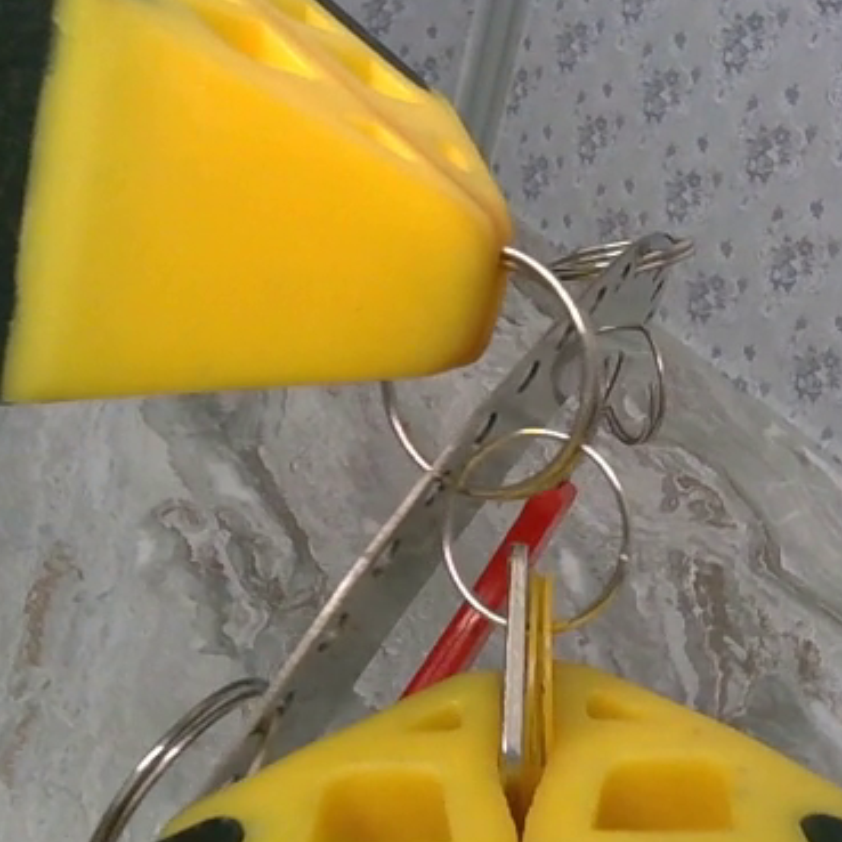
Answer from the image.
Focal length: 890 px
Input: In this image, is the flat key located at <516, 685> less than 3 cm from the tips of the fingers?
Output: yes
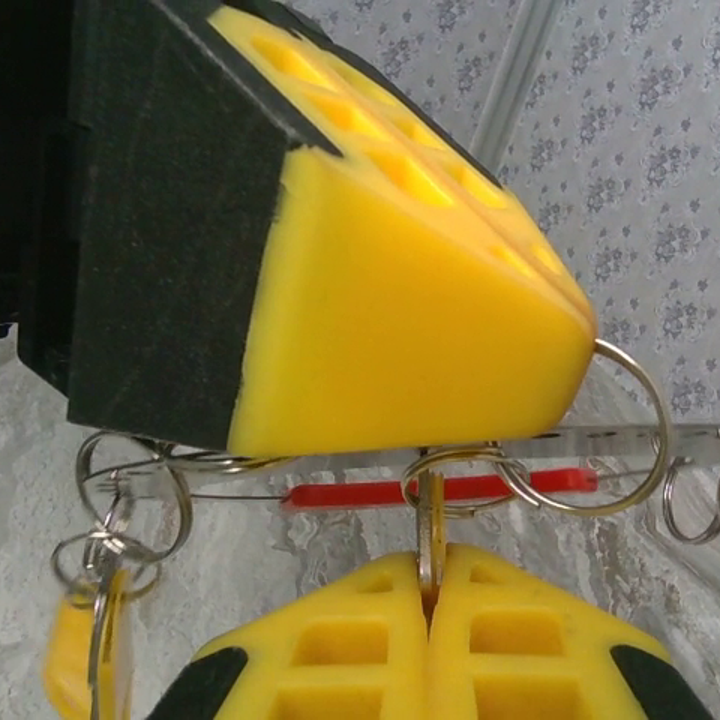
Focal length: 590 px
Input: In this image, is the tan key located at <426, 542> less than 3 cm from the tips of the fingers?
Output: yes
